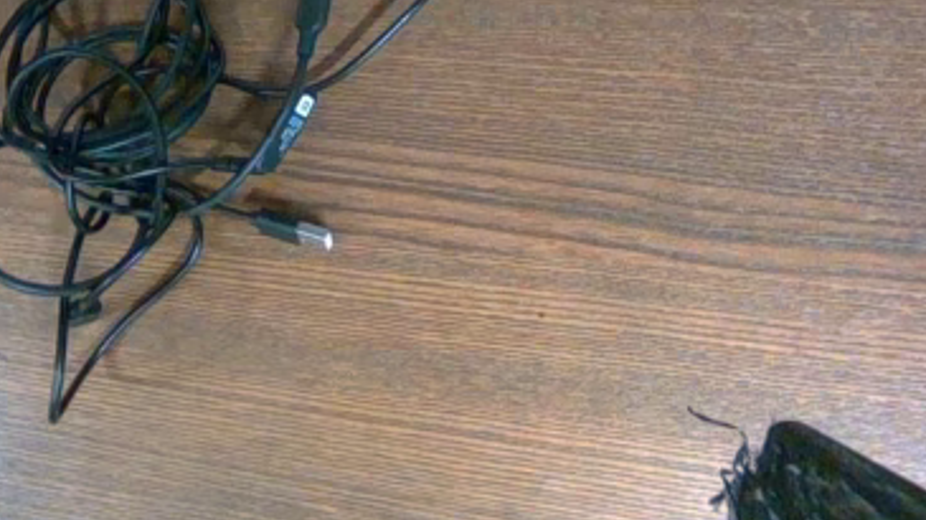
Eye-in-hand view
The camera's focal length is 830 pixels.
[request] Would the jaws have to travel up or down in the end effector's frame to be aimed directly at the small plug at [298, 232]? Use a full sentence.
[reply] In the gripper's own frame, the vertical direction toward the small plug at [298, 232] is down.
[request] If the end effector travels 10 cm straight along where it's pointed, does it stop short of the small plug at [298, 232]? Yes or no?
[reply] yes
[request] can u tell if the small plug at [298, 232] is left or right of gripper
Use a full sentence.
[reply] The lateral correction needed for the small plug at [298, 232] is to the left.
